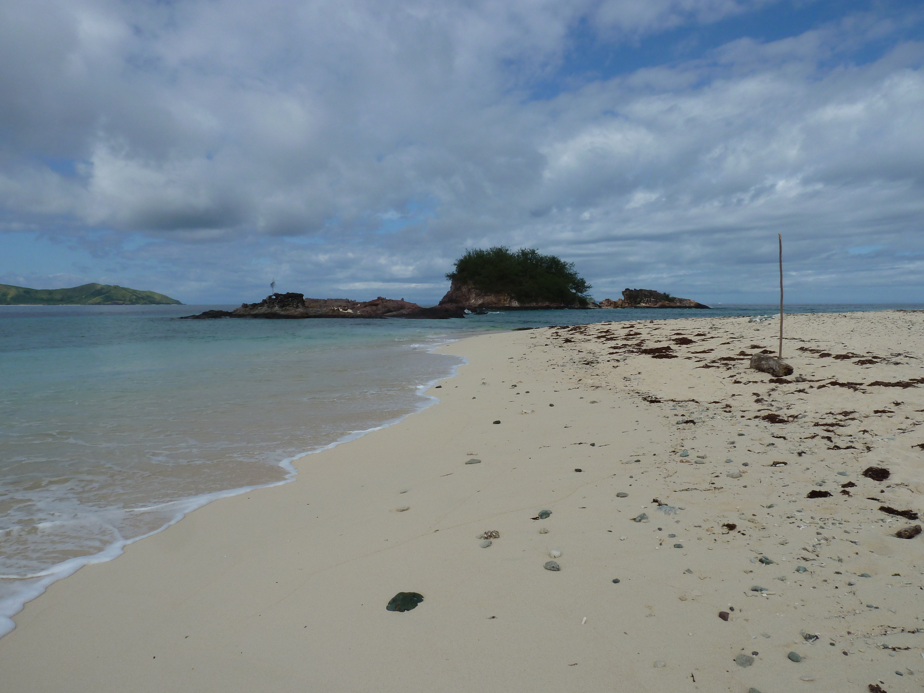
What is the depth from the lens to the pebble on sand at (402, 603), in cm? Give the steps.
Edges: (388, 601), (422, 601)
Physical size across the line of sight ≈ 18.6 cm
Apparent size = 422 - 388 = 34 px
Focal length ≈ 460 px
Depth = focal length * physical size / apparent size = 460 * 18.6 / 34 = 251.6 cm
